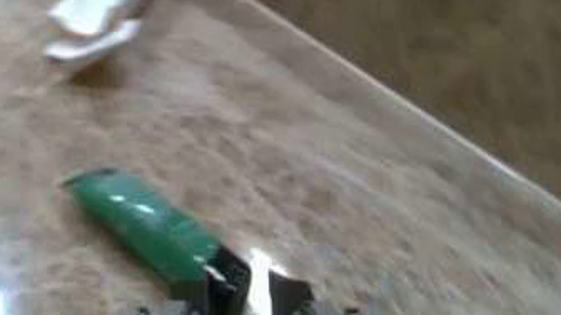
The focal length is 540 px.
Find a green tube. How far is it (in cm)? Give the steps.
Position in the image: (182, 252)
Endpoints: (85, 173), (243, 302)
Size in pixels = √((243 − 85)² + (302 − 173)²) = 204 px
True size ≈ 9.4 cm
Distance from the camera = focal length × true size ÷ size in pixels = 540 × 9.4 ÷ 204 = 24.9 cm
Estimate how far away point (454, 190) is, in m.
0.347
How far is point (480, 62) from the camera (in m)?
0.368
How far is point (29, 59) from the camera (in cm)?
36.8
